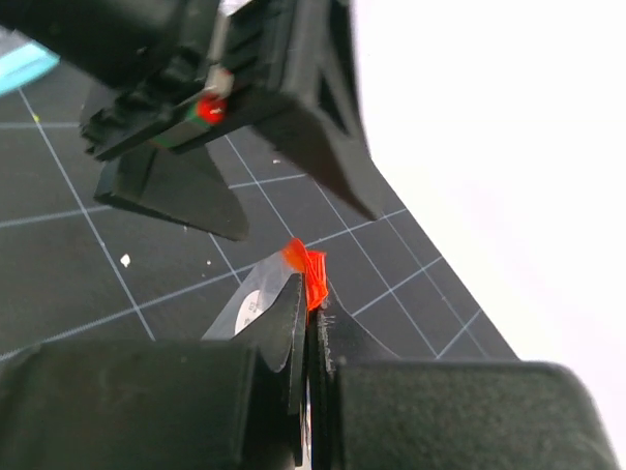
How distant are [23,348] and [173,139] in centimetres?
24.1

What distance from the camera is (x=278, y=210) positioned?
20.45 inches

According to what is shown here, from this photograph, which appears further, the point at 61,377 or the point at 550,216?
the point at 550,216

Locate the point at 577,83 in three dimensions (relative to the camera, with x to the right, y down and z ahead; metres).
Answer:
(0.370, -0.212, 0.560)

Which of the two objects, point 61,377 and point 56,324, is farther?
point 56,324

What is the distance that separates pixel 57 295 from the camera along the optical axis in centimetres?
31.2

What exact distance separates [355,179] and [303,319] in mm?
69

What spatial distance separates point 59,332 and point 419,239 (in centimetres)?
54.4

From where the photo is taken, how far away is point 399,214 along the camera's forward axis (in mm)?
697

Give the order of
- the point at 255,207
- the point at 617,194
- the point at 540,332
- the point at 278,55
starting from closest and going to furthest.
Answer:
the point at 278,55
the point at 255,207
the point at 617,194
the point at 540,332

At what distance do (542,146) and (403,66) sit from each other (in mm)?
268

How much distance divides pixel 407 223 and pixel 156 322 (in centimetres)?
47.0

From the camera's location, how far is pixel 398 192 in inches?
29.58

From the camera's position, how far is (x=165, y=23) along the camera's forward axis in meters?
0.128

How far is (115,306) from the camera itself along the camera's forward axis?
332mm

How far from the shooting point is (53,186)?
359 millimetres

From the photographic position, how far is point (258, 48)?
12.6cm

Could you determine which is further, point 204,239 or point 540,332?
point 540,332

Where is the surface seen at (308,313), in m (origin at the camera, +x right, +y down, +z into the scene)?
(-0.001, 0.020, 0.105)

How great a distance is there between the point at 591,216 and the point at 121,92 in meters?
0.647

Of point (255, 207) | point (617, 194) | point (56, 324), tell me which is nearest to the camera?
point (56, 324)

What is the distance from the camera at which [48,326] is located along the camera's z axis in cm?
29.6

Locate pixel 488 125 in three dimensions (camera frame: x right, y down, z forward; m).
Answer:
(0.279, -0.173, 0.640)
